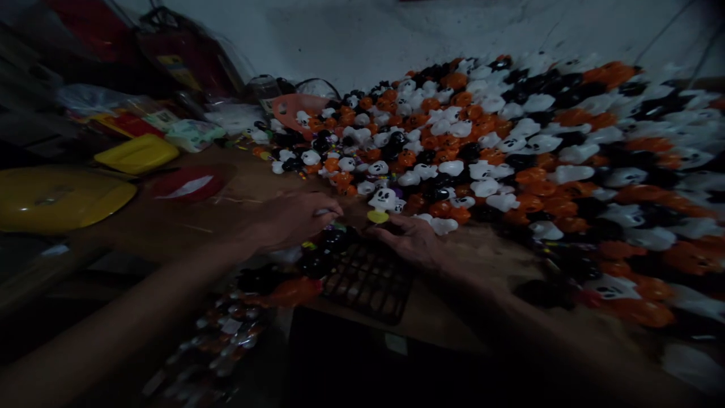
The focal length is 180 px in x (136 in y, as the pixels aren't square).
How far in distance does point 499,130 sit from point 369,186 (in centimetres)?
28.5

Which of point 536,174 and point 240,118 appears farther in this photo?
point 240,118

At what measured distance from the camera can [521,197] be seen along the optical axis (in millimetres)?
302

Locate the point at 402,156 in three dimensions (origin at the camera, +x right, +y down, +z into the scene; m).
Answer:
(0.071, -0.123, 0.355)

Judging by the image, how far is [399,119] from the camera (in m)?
0.43

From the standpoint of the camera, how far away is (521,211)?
0.29m

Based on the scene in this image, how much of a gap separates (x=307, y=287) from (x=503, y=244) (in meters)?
0.31

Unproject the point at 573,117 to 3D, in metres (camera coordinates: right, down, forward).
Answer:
(0.349, -0.192, 0.300)

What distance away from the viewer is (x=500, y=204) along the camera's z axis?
0.29 m

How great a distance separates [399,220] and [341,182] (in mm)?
177

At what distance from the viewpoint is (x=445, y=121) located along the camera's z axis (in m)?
0.35

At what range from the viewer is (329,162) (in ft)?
1.32

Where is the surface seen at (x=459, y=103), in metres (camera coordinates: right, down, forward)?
(0.187, -0.265, 0.358)

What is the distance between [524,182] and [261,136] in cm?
64.7

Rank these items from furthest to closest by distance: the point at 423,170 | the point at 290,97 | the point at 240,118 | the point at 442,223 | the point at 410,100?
1. the point at 240,118
2. the point at 290,97
3. the point at 410,100
4. the point at 423,170
5. the point at 442,223

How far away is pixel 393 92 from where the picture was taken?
1.544 ft

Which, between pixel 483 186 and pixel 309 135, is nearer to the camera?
pixel 483 186

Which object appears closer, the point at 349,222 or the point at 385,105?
the point at 349,222

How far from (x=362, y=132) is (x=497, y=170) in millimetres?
284

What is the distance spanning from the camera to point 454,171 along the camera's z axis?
327 millimetres

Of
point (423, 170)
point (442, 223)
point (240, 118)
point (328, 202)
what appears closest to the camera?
point (328, 202)

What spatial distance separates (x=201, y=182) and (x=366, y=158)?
1.339 feet

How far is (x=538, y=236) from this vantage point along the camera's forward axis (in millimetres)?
278
